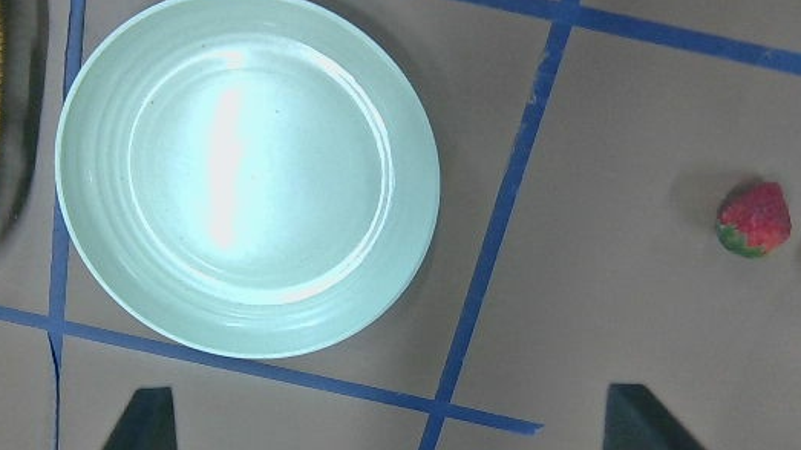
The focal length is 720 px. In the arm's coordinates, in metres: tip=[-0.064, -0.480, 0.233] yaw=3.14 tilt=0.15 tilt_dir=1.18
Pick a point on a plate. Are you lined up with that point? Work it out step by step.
Plate: pixel (248, 170)
Where the gripper would land: (392, 157)
Gap right in the picture ≈ -0.076 m
Gap up in the picture ≈ -0.009 m
Picture right, in the arm's axes = (cos(yaw), sin(yaw)) = (cos(3.14), sin(3.14)) = (-1.000, 0.002)
Picture up, in the arm's axes = (-sin(yaw), cos(yaw)) = (-0.002, -1.000)
Move = gap right * picture right + gap up * picture up = -0.076 * (-1.000, 0.002) + (-0.009) * (-0.002, -1.000) = (0.076, 0.009) m
Goal = tip + move = (-0.064, -0.480) + (0.076, 0.009) = (0.012, -0.471) m
Distance to move = sqrt(0.076^2 + 0.009^2) = 0.077 m
Lined up (within 0.02 m)? 0.077 >= 0.02, so no
